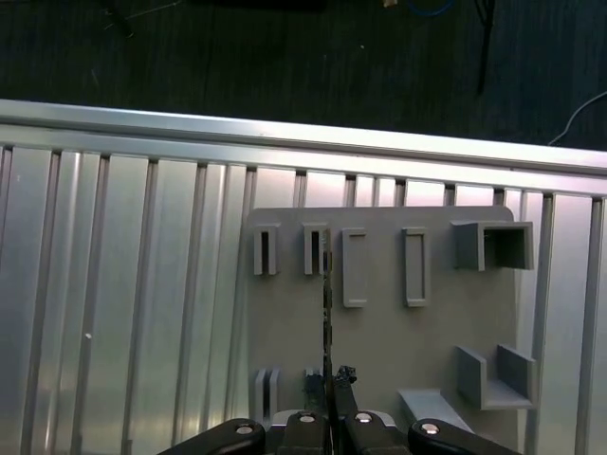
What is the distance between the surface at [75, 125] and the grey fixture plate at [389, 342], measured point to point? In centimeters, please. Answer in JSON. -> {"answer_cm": 30.3}
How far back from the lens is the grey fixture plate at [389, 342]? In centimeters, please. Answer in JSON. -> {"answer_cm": 28.9}
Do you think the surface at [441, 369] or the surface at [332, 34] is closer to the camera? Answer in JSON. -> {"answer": "surface at [441, 369]"}
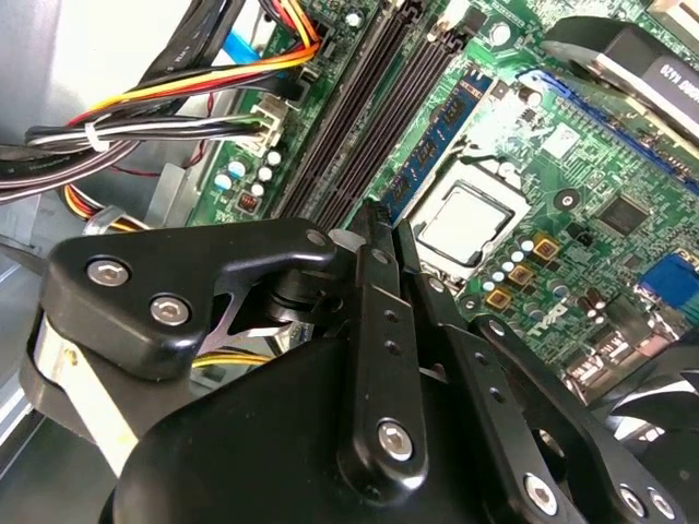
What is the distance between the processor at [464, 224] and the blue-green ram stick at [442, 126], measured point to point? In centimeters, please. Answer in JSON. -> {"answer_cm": 4.9}
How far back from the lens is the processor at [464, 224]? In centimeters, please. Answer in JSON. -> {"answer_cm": 21.3}
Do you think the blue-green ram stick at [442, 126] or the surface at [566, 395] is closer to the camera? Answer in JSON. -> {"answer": "surface at [566, 395]"}
